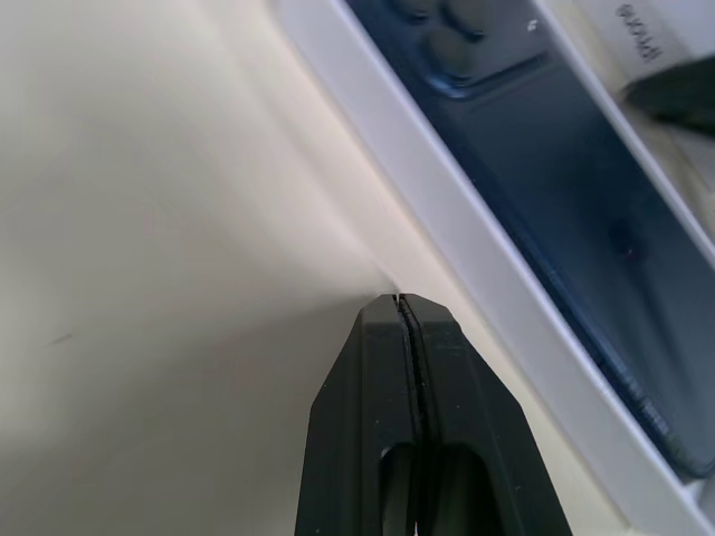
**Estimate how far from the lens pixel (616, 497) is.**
10.8 centimeters.

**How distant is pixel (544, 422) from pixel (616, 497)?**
2.7 centimeters.

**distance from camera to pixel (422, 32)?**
10.4 centimeters.

